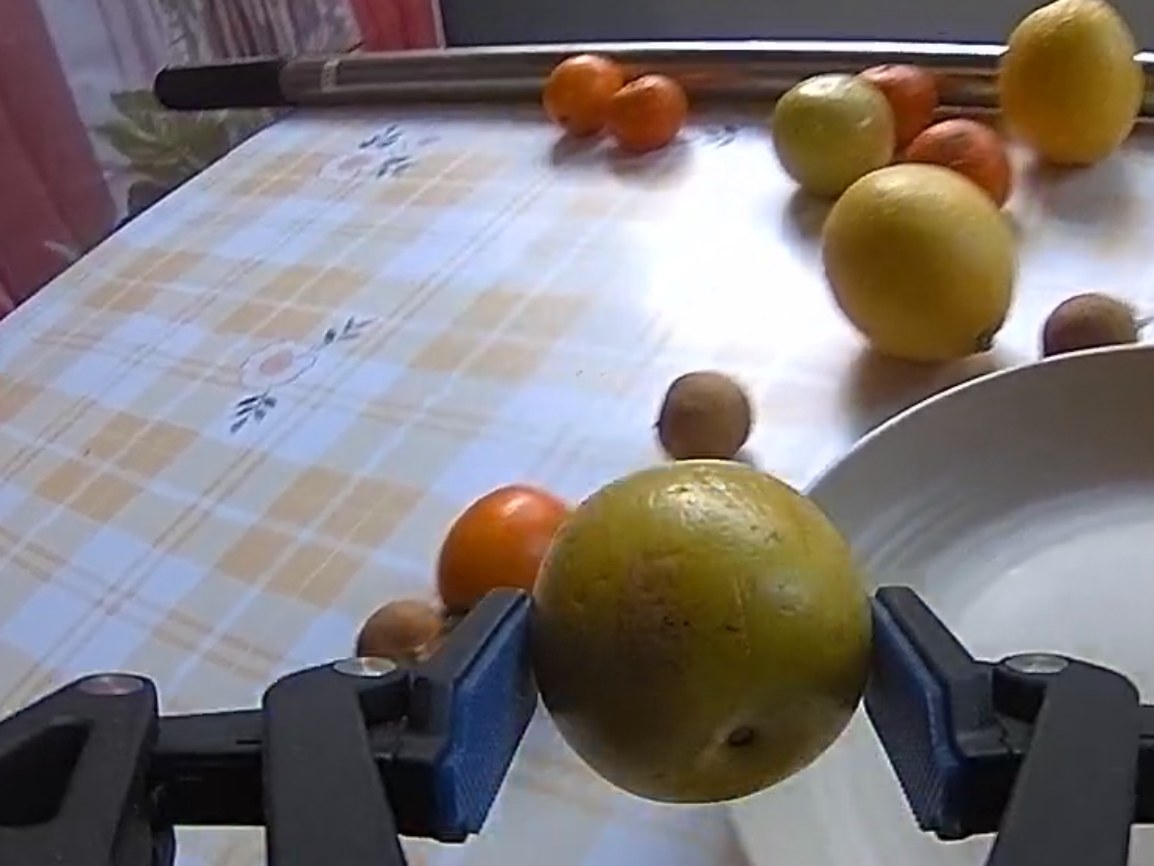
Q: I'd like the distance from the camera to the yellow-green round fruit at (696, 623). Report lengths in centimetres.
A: The camera is 11.4 centimetres from the yellow-green round fruit at (696, 623).
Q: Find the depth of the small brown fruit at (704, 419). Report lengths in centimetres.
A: About 31.2 centimetres.
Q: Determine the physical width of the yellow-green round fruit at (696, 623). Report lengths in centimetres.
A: Approximately 3.7 centimetres.
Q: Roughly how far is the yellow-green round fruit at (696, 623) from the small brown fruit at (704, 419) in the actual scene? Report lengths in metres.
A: About 0.198 metres apart.
